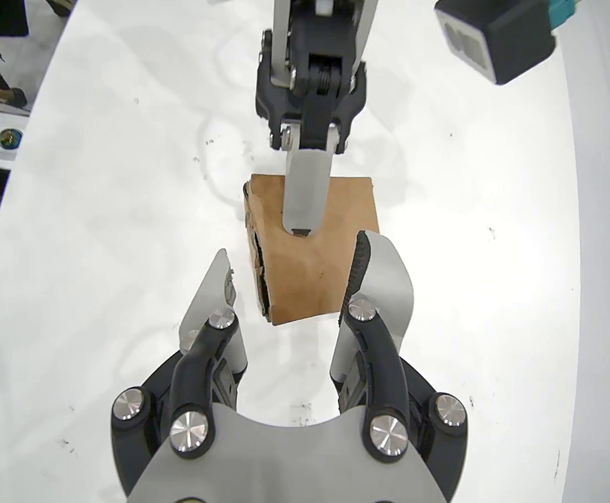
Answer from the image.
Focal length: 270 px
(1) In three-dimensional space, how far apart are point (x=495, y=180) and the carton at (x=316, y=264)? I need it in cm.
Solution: 27.2 cm
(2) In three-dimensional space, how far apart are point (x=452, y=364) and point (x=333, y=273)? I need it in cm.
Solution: 19.3 cm
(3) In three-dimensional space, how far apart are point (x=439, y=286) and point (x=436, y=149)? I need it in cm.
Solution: 14.9 cm
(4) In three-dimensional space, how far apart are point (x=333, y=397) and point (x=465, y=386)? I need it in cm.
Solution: 13.8 cm
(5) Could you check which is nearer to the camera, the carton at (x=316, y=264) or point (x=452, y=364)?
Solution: the carton at (x=316, y=264)
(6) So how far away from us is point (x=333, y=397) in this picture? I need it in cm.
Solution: 23.2 cm
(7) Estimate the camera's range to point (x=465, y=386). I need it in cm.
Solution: 25.9 cm
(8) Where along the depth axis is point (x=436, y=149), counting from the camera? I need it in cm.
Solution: 28.9 cm
